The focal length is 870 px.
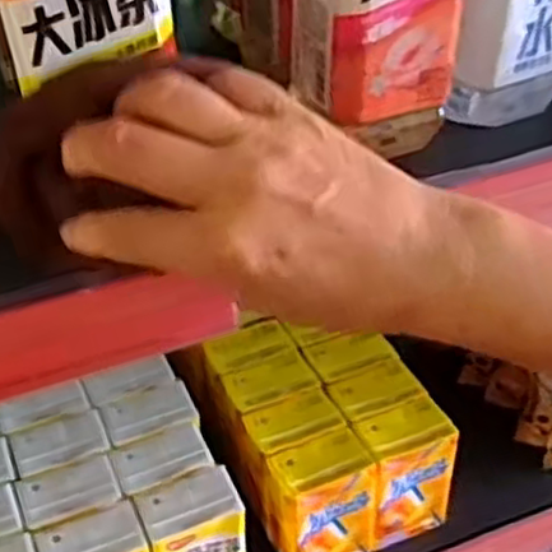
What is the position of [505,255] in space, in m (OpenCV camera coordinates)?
(0.083, -0.007, 0.318)

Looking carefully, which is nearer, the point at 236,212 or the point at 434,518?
the point at 236,212

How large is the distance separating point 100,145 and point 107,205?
36mm

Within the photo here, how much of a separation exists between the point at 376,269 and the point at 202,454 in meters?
0.321

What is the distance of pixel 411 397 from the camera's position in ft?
2.074

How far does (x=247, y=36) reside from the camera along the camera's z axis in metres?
0.482

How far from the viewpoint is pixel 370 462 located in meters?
0.589

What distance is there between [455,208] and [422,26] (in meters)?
0.106

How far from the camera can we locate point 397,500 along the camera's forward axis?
62.8cm

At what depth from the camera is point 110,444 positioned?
0.603m

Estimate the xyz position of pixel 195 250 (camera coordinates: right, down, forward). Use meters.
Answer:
(-0.027, -0.008, 0.296)

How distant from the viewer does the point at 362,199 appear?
312mm

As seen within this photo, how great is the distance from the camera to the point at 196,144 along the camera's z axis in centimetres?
29.8

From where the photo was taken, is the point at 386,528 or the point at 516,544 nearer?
the point at 386,528

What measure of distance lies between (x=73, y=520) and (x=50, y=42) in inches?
13.28

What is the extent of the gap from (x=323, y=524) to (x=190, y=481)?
0.103 meters

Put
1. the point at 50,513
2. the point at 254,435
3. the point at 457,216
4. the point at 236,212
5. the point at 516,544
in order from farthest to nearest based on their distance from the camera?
the point at 516,544, the point at 254,435, the point at 50,513, the point at 457,216, the point at 236,212

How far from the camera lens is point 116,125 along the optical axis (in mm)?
300

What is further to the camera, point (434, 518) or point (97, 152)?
point (434, 518)

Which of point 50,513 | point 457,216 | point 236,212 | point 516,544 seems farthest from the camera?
point 516,544

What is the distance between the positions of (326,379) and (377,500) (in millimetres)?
96

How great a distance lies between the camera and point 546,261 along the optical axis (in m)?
0.323

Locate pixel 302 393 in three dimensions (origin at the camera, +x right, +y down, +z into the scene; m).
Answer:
(0.020, 0.088, 0.643)
